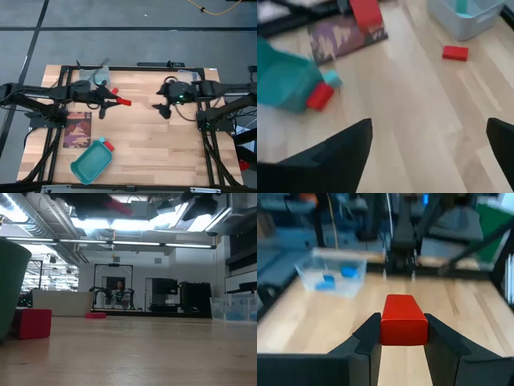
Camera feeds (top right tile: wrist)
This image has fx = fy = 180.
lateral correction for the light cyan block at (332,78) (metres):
left: 0.197
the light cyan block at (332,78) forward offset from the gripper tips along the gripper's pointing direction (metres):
0.316
